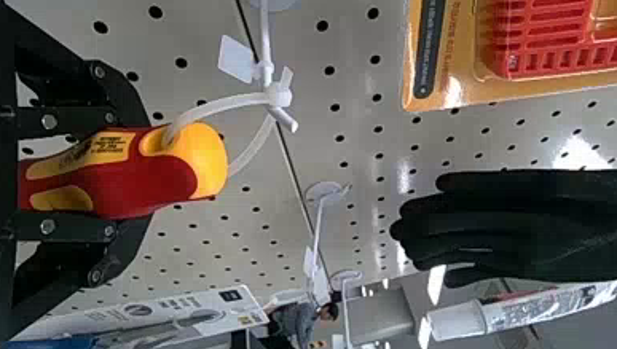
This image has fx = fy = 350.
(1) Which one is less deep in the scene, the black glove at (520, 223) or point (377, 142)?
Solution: The black glove at (520, 223) sits closer.
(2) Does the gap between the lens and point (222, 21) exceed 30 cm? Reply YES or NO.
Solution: NO
